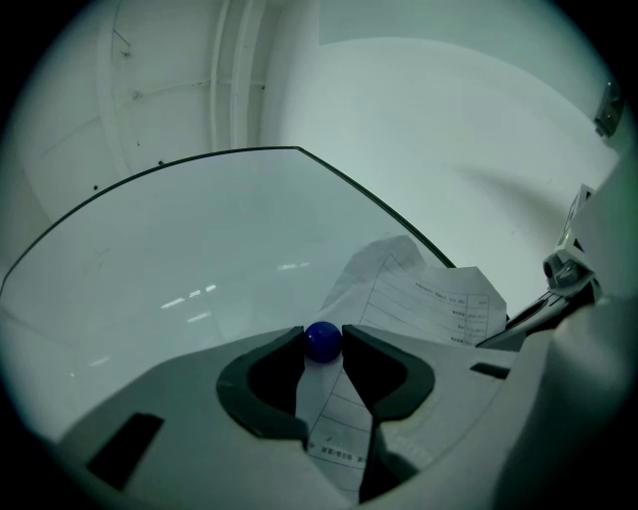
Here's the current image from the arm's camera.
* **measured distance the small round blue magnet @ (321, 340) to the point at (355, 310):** 40 mm
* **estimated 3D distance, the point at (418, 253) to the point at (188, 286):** 247 mm
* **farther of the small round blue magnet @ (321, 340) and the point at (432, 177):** The point at (432, 177)
